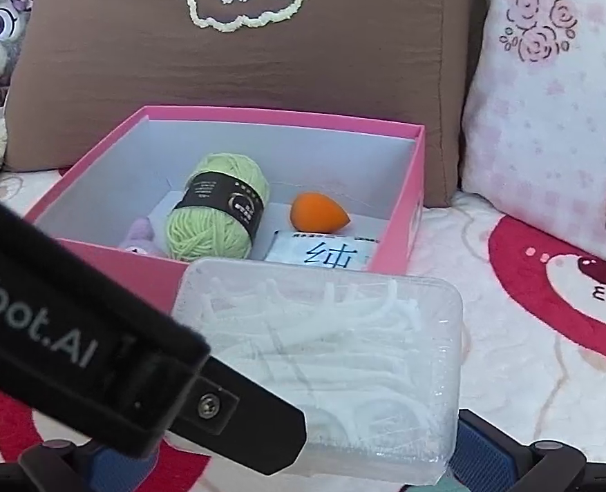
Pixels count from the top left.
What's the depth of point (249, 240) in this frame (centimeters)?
Looks like 44.3 centimeters.
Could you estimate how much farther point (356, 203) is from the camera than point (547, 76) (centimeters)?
Around 10.8 centimeters, I think.
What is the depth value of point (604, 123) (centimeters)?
I'd estimate 37.8 centimeters.
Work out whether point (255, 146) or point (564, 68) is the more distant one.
The more distant is point (255, 146).
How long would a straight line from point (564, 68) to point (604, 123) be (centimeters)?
It comes to 5.8 centimeters.
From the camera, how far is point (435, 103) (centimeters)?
Close to 45.5 centimeters.
